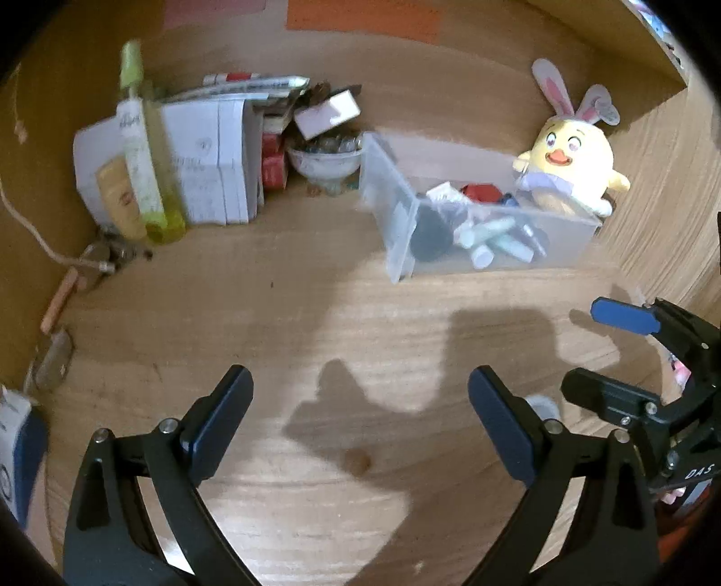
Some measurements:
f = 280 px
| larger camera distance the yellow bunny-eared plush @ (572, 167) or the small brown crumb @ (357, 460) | the yellow bunny-eared plush |
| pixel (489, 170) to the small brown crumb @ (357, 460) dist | 37 cm |
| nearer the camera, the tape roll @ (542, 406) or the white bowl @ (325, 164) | the tape roll |
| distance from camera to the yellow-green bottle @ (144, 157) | 17 cm |
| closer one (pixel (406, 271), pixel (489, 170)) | pixel (406, 271) |
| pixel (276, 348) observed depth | 18 cm |
